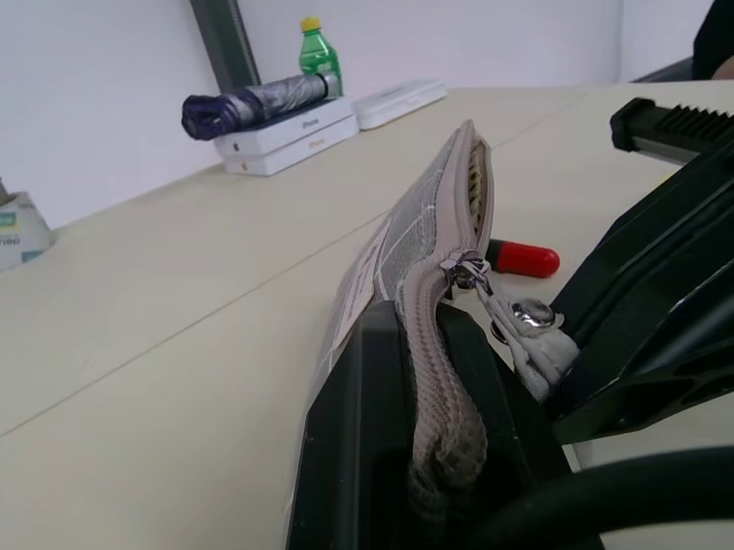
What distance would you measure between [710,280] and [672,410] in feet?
0.089

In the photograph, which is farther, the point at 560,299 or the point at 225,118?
the point at 225,118

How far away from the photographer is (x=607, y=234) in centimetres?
8.7

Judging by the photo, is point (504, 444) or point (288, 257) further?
point (288, 257)

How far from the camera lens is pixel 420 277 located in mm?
88

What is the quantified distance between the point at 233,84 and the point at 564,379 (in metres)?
0.870

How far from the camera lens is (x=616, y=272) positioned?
0.259 ft

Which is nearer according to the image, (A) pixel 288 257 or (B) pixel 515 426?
(B) pixel 515 426

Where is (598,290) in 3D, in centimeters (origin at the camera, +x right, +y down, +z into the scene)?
(4.0, 0.3, 7.8)

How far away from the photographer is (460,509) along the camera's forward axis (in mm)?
57

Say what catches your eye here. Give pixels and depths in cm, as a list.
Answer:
- grid pouch (431, 217): 11.1 cm
- red marker (523, 258): 25.6 cm

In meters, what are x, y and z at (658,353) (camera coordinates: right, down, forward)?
(0.044, 0.012, 0.068)

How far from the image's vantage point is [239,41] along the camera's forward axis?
2.606ft

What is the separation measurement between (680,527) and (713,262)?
0.108 m

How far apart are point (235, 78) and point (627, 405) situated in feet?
2.876

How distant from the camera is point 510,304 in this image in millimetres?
86

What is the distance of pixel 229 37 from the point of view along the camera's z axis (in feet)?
2.581

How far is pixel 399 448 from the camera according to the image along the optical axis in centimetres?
5.8
